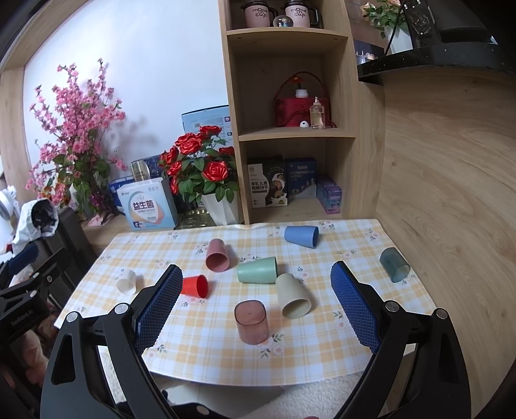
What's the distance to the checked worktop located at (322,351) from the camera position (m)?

0.330

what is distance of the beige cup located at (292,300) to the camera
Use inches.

15.5

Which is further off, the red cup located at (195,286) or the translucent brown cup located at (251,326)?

red cup

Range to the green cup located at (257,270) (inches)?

19.9

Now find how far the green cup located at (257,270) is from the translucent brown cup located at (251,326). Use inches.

7.3

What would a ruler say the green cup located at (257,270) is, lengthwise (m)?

0.110

